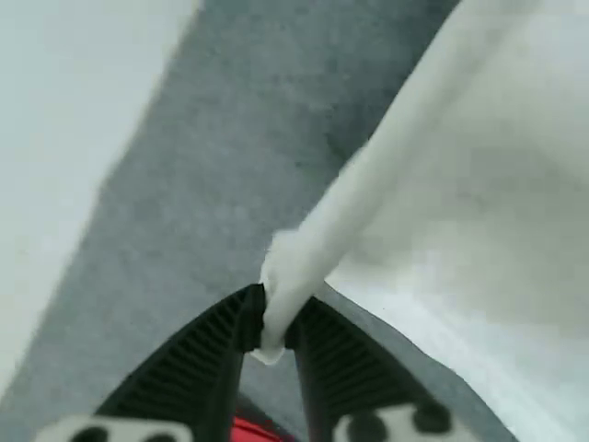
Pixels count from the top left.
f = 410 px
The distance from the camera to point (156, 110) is 0.289 m.
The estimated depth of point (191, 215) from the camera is 0.272 m.
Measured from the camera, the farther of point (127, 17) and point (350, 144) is point (127, 17).
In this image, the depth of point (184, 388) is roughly 0.087 m.
